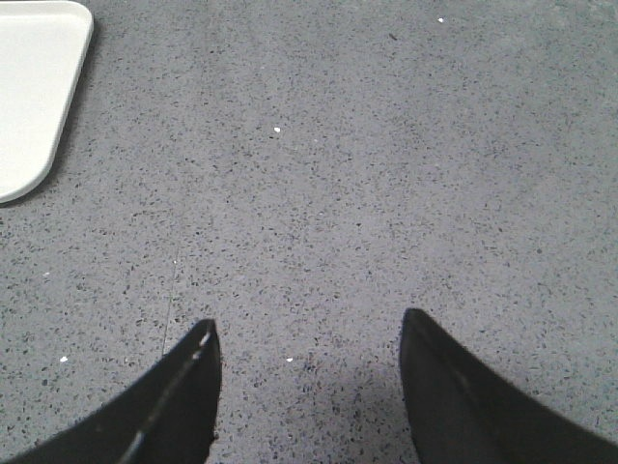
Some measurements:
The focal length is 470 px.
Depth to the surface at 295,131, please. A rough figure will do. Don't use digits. Three hundred sixty-seven millimetres
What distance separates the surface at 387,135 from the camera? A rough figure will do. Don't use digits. Three hundred sixty-six millimetres
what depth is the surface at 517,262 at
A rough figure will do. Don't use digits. Three hundred eight millimetres
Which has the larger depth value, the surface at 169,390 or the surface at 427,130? The surface at 427,130
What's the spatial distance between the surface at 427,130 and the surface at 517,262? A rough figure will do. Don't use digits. One hundred twenty-two millimetres
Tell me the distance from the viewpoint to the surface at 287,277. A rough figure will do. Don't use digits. Two hundred ninety-nine millimetres
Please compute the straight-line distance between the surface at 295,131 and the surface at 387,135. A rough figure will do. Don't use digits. Seventy-one millimetres
